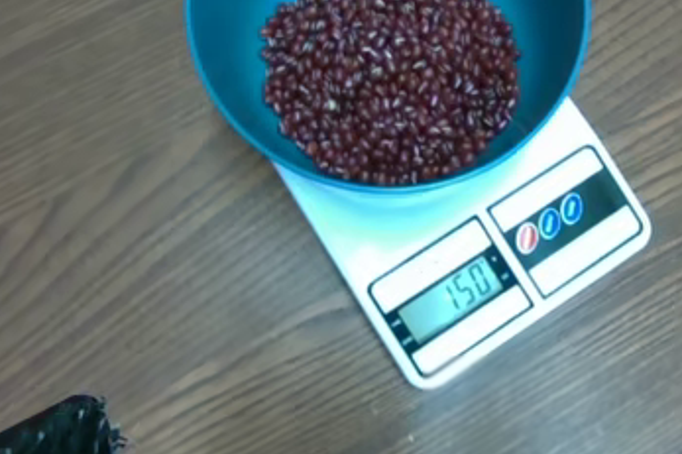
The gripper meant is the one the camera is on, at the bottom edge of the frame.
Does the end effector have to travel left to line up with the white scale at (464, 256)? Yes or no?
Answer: no
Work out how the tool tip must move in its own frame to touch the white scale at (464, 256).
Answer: 21 mm to the right, then 94 mm down, then 211 mm forward
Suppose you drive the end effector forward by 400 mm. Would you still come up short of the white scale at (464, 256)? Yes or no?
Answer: no
